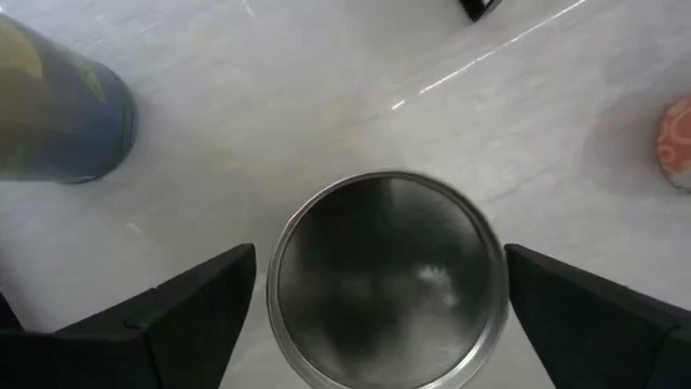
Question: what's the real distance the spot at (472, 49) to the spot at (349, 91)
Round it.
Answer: About 7 cm apart.

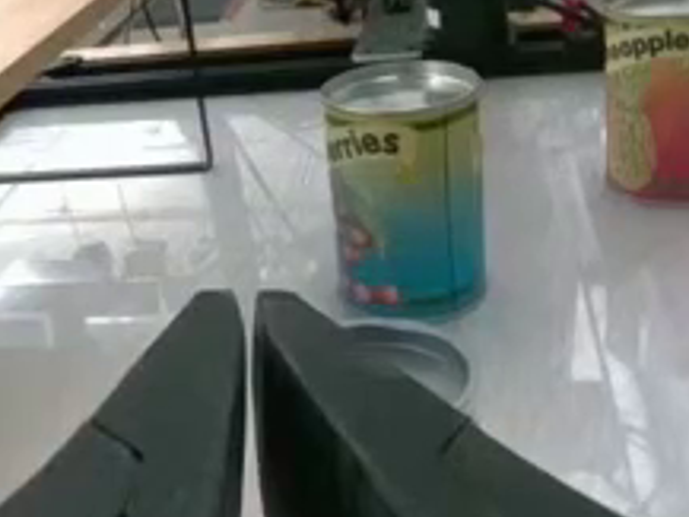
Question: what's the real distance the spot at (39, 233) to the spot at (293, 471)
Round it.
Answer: About 53 cm apart.

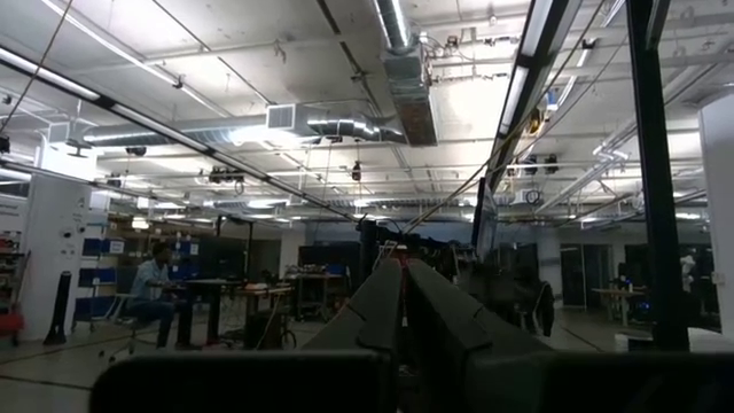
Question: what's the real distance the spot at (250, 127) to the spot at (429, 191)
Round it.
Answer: About 284 cm apart.

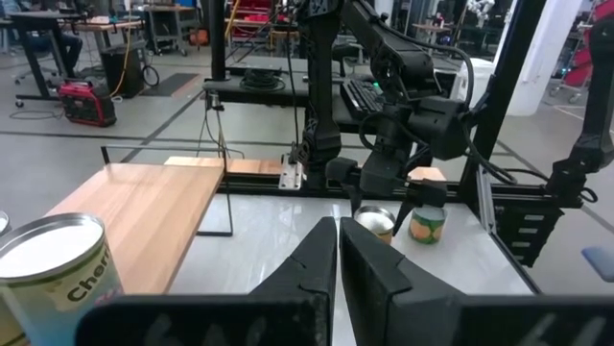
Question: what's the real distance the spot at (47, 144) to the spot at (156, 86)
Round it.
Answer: About 201 cm apart.

